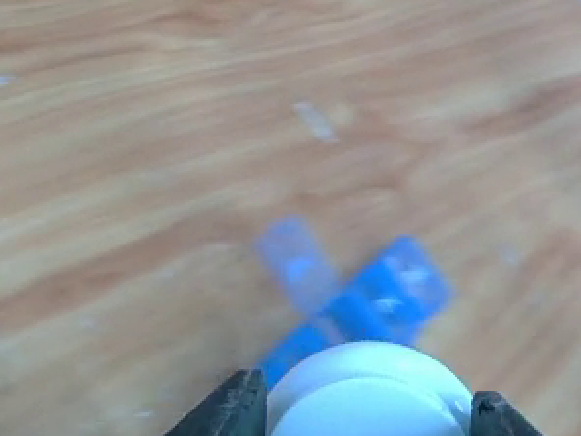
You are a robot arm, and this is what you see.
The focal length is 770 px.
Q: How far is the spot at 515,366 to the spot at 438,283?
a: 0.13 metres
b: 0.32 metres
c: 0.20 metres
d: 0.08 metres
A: d
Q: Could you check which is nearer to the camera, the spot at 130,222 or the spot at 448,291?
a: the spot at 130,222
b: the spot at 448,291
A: a
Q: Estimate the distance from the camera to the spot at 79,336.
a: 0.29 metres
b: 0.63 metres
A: a
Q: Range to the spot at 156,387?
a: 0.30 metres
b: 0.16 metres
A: a
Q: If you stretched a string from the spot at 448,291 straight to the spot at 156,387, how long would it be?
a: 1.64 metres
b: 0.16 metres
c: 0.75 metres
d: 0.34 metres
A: b
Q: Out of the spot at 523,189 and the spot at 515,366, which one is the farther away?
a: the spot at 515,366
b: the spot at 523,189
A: b
